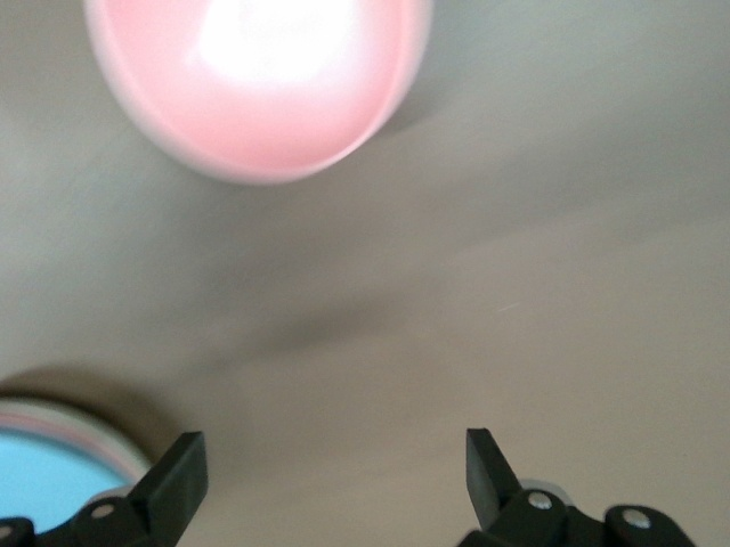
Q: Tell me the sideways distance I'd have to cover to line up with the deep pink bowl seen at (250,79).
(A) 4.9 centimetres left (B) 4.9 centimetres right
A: (A) 4.9 centimetres left
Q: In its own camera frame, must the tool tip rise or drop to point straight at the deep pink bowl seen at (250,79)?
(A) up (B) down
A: (A) up
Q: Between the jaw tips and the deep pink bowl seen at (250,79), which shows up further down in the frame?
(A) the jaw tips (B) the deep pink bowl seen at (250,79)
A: (A) the jaw tips
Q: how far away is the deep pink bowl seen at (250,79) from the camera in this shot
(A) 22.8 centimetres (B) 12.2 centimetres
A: (A) 22.8 centimetres
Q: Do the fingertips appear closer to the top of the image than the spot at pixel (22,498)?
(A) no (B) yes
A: (B) yes
